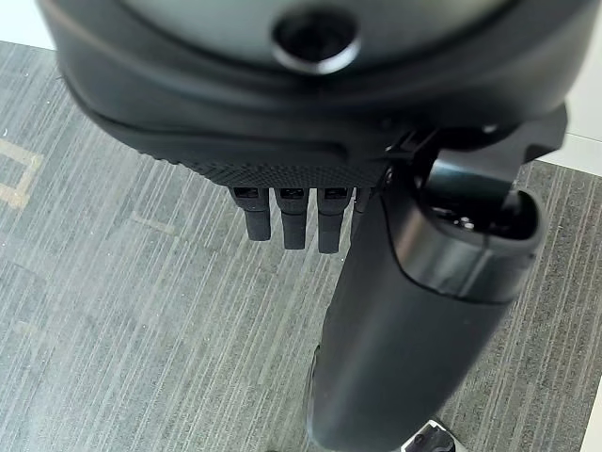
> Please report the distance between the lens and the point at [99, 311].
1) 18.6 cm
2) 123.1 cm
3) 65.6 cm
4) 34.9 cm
3
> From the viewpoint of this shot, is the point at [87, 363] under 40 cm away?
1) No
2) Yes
1
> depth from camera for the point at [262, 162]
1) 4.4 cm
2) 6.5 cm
2
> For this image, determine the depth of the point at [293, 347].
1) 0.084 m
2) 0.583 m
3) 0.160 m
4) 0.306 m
2
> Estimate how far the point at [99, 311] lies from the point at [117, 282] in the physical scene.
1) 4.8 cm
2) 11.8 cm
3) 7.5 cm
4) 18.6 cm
3
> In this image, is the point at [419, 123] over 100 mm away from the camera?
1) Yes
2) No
2
